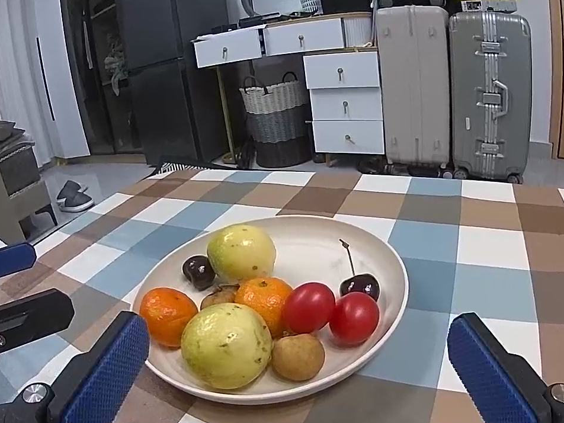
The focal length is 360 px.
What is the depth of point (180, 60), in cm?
215.5
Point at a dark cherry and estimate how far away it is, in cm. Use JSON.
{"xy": [365, 282], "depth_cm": 28.5}
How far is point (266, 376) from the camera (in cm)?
23.8
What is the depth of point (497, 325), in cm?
25.4
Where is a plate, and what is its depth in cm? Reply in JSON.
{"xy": [309, 248], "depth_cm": 38.3}
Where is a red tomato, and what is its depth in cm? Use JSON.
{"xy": [309, 307], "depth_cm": 24.8}
